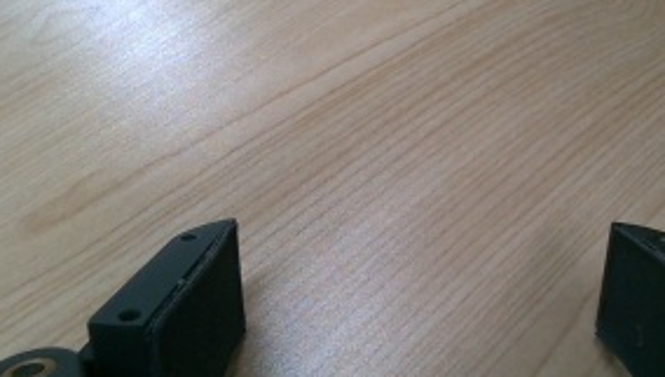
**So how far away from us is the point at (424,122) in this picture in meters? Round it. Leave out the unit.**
0.13

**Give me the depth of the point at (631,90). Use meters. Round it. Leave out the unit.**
0.13

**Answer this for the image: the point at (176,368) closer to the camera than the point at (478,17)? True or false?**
true

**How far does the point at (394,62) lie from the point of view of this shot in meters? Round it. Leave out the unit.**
0.14

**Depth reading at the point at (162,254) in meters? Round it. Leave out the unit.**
0.08

